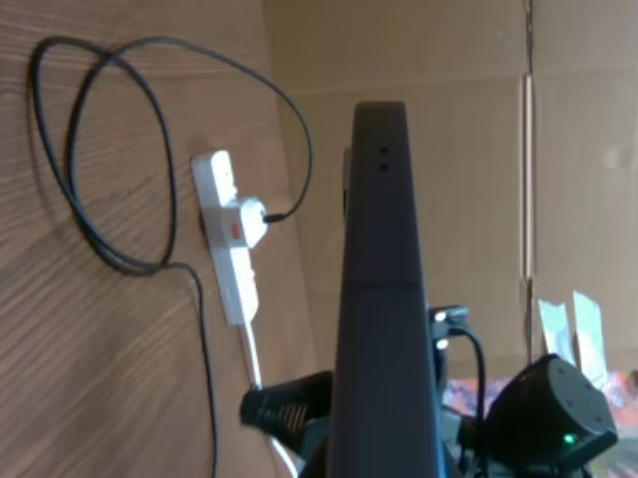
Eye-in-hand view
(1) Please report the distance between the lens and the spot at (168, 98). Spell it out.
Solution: twenty-two inches
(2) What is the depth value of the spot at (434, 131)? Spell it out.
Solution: thirty-seven inches
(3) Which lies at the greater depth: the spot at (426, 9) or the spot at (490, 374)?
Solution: the spot at (490, 374)
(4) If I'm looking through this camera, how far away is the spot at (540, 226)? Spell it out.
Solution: thirty-eight inches
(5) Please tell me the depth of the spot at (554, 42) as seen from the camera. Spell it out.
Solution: thirty-four inches
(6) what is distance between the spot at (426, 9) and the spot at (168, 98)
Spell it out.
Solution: twenty inches
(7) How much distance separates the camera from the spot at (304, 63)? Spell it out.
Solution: thirty-seven inches
